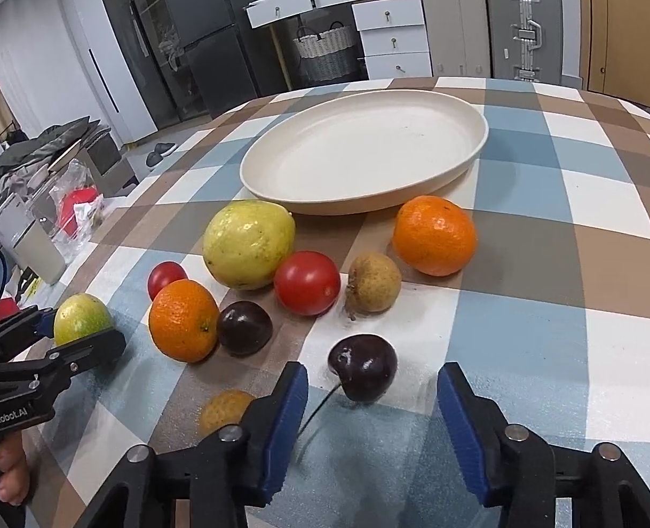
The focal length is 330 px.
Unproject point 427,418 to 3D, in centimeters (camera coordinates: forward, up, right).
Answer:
(11.2, -6.0, 3.9)

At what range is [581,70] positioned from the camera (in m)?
1.251

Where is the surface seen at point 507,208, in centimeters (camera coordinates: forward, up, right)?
(17.8, 3.7, 11.1)

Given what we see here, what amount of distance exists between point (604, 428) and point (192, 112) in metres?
2.922

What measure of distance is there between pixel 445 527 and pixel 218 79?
7.814 ft

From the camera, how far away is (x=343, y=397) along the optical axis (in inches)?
5.11

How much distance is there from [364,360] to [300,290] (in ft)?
0.160

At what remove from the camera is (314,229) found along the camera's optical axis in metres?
0.212

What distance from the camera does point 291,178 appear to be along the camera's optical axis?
263mm

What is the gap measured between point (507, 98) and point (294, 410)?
0.382 metres

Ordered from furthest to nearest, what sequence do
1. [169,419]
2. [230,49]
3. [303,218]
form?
[230,49] > [303,218] > [169,419]

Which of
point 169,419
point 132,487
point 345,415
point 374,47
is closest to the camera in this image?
point 132,487

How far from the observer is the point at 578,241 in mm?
146

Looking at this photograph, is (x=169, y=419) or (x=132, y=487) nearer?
(x=132, y=487)

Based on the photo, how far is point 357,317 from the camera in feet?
0.511

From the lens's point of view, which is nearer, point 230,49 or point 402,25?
point 402,25

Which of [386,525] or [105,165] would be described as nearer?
[386,525]

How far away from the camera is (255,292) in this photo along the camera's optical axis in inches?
7.36

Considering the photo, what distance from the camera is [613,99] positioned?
27.1 centimetres

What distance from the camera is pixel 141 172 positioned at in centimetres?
202.9

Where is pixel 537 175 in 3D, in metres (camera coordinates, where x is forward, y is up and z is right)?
(0.193, 0.067, 0.149)

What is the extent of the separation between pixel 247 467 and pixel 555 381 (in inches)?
4.68
